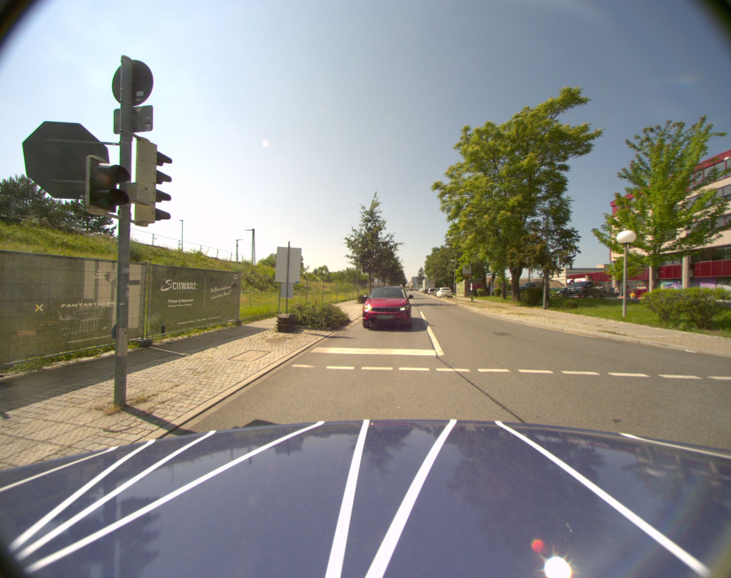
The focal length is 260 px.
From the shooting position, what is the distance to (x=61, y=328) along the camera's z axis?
463 centimetres

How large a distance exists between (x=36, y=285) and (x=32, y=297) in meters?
0.20

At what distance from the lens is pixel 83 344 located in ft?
16.4

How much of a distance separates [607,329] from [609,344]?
2572mm

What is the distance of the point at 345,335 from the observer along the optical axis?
8.81m

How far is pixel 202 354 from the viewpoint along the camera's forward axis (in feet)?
20.1

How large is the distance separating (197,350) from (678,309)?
46.4ft

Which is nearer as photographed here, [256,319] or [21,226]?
[256,319]

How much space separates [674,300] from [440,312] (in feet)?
31.2

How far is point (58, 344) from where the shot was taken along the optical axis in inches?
181

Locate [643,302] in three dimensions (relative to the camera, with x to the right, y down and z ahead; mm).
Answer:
(9847, 383, 9135)

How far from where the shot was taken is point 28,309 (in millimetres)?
4180

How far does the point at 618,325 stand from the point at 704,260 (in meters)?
47.3

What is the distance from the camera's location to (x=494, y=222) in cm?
1680

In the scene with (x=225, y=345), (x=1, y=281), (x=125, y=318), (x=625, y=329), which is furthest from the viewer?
(x=625, y=329)

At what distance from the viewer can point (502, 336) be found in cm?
837

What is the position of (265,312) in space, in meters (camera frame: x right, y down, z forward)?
(-4.72, 0.94, 11.95)

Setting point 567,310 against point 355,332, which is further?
point 567,310

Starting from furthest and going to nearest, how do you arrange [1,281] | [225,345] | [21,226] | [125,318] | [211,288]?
[21,226] > [211,288] > [225,345] > [125,318] > [1,281]

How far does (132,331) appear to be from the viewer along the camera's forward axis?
578 centimetres

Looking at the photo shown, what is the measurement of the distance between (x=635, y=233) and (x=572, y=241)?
4315mm

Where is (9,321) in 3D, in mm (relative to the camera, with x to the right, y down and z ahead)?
(-5567, 457, 3998)

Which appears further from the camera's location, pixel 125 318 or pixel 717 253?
pixel 717 253
